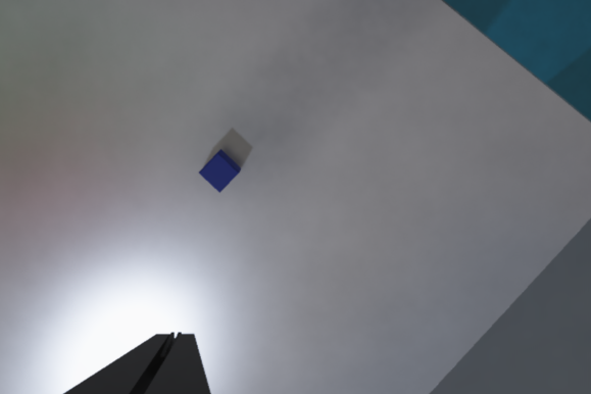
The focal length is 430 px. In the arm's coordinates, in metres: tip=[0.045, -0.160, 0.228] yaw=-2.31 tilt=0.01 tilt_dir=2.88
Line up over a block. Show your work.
Block: at (219, 170)
Going straight down, the gripper lands at: (234, 197)
Error right in the image ≈ -0.009 m
Error up in the image ≈ 0.026 m
Image right, in the arm's axes = (cos(yaw), sin(yaw)) = (cos(-2.31), sin(-2.31)) = (-0.674, -0.739)
Image up, in the arm's axes = (-sin(yaw), cos(yaw)) = (0.739, -0.674)
Move = error right × image right + error up × image up = -0.009 × (-0.674, -0.739) + 0.026 × (0.739, -0.674) = (0.025, -0.011) m
New position = tip + move = (0.045, -0.160) + (0.025, -0.011) = (0.070, -0.171) m
Length of the move = √(0.025² + (-0.011)²) = 0.027 m
Lined up to begin with (within 0.02 m)? 0.027 ≥ 0.02, so no
